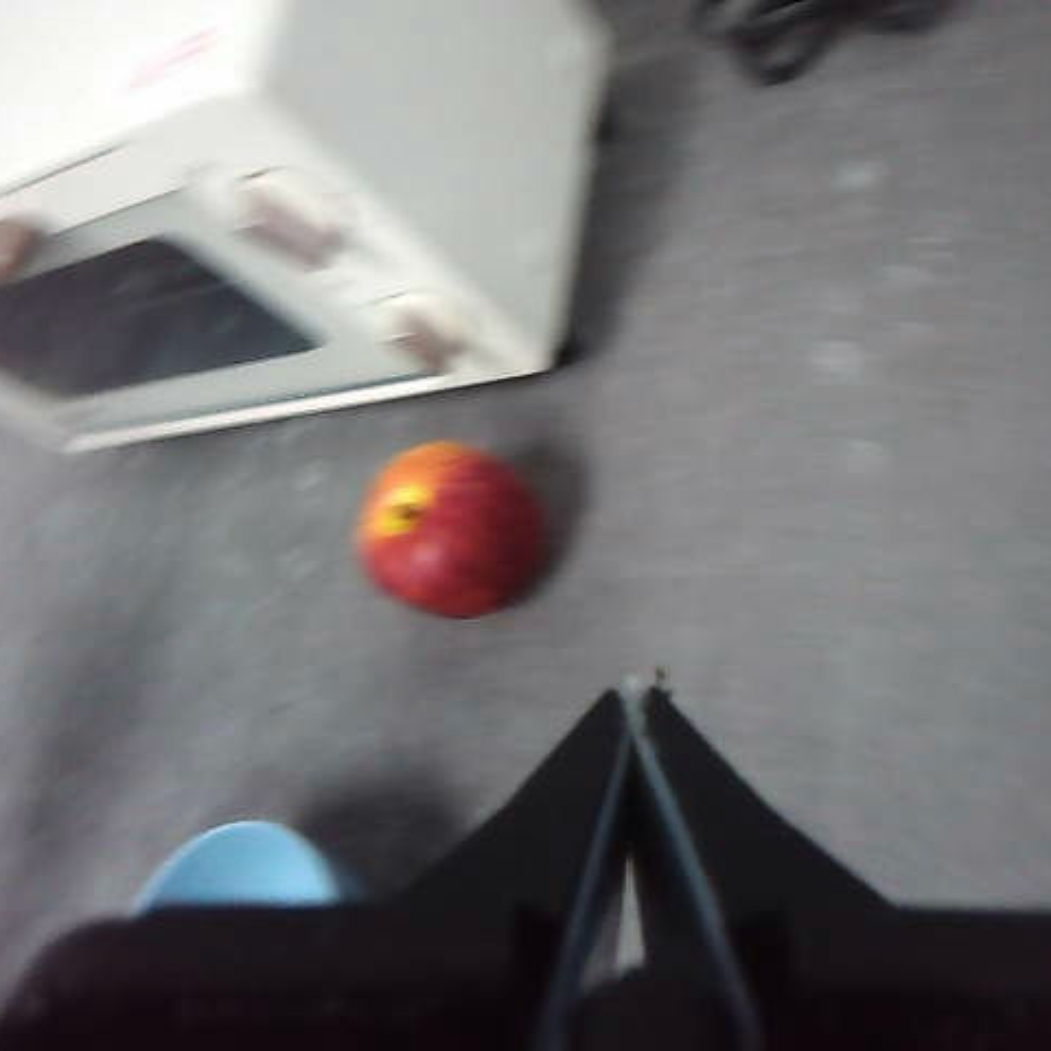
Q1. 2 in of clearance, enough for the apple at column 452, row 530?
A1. No

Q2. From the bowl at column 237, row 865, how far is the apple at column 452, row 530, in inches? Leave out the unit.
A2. 6.5

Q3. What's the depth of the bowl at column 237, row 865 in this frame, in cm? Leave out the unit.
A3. 40.7

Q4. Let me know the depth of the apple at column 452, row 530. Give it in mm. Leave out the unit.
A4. 390

